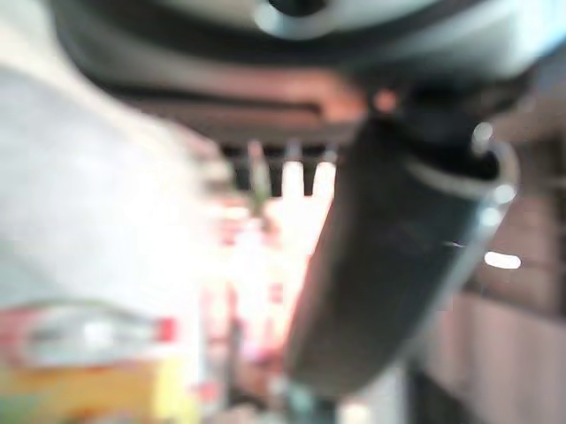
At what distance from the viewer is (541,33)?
3.1 cm

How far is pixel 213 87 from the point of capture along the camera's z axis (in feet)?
0.165

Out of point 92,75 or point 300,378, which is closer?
point 92,75

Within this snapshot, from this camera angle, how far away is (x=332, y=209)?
65 mm

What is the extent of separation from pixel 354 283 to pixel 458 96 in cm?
4.6

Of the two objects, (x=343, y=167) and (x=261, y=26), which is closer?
(x=261, y=26)

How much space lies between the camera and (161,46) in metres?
0.044

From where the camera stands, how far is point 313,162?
119 millimetres

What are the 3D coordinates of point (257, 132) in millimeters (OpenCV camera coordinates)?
(-10, -24, 71)

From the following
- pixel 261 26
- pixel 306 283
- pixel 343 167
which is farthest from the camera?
pixel 306 283

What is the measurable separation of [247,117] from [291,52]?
0.019 meters

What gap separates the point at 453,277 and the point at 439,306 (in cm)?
1.2

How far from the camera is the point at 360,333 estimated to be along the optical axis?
8.1cm

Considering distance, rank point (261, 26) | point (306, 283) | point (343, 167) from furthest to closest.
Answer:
point (306, 283)
point (343, 167)
point (261, 26)

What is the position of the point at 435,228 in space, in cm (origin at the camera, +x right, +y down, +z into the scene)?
(2.8, 0.1, 5.3)

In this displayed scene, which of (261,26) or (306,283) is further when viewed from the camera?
(306,283)

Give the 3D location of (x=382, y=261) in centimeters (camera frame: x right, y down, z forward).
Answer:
(2.0, 0.9, 6.3)

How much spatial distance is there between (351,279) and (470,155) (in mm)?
39

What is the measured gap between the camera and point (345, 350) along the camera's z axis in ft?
0.290

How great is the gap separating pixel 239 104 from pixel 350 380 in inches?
4.05

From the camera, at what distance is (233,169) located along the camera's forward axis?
0.362ft

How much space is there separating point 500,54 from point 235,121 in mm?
49

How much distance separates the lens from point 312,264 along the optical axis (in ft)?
0.265
